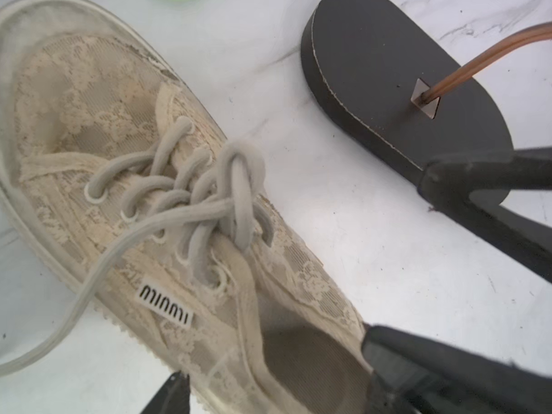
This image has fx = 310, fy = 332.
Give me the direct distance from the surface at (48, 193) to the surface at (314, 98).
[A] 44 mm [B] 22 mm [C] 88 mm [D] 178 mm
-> [D]
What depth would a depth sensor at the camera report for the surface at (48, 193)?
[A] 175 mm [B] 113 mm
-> [B]
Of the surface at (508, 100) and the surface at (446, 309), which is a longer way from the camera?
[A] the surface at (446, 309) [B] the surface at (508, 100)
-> [B]
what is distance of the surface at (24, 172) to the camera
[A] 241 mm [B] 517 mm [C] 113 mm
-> [C]
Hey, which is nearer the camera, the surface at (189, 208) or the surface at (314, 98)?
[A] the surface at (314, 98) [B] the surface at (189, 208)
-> [B]
